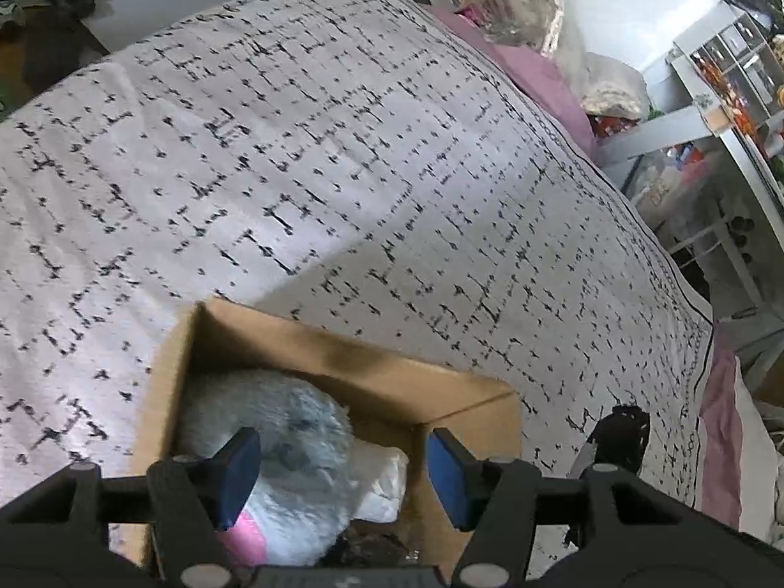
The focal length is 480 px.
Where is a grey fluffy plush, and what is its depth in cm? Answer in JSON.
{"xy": [302, 502], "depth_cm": 17.1}
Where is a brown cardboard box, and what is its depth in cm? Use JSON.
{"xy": [398, 398], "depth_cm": 22.6}
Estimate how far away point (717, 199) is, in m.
0.842
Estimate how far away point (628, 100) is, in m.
0.664
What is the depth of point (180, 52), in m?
0.318
